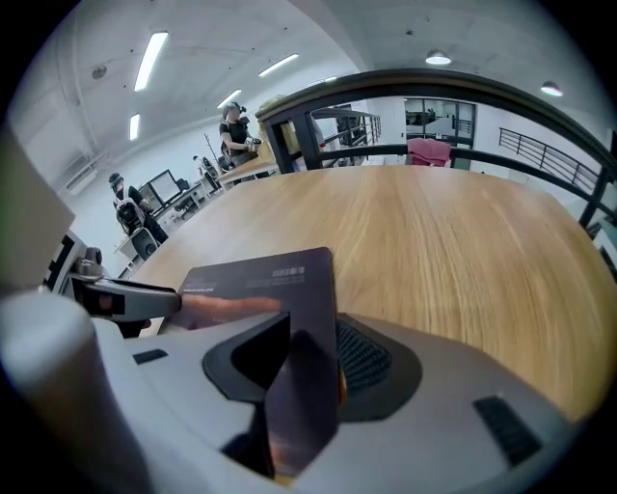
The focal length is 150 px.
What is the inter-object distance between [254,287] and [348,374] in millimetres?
120

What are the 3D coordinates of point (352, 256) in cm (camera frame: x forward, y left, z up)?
(15.2, -4.1, -1.2)

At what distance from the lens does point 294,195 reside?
310 millimetres

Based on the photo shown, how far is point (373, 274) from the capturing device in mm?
130

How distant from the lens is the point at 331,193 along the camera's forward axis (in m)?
0.27

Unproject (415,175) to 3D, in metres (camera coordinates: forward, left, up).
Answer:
(0.264, -0.222, 0.153)

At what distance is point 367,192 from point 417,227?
0.390 feet

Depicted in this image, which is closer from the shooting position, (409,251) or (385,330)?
(385,330)

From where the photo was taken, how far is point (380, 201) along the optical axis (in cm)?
21.5

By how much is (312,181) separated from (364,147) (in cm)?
26.6

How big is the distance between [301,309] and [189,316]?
0.14 meters

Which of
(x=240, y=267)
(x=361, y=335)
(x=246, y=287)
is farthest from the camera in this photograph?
(x=240, y=267)

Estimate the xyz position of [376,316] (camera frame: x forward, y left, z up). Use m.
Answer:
(0.102, -0.049, -0.057)

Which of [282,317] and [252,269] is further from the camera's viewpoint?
[252,269]

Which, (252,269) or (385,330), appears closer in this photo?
(385,330)

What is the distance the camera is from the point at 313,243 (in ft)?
0.59

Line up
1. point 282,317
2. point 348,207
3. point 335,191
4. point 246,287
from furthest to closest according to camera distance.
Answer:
point 335,191, point 348,207, point 246,287, point 282,317

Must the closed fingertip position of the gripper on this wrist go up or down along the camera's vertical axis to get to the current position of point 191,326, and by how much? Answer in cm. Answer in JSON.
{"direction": "down", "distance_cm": 4.0}

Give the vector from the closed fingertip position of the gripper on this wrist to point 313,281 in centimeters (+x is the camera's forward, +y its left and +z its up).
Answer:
(3.2, -0.7, 1.7)

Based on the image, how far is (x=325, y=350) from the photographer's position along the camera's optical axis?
0.09 meters

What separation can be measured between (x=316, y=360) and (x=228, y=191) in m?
0.70

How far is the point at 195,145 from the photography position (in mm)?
3582

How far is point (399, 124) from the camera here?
4216mm

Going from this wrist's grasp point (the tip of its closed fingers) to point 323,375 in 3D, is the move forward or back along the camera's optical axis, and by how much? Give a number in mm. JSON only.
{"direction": "back", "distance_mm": 28}

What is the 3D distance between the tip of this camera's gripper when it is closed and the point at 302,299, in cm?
2.1

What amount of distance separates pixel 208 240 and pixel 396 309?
0.34 metres

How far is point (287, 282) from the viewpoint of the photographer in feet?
0.47
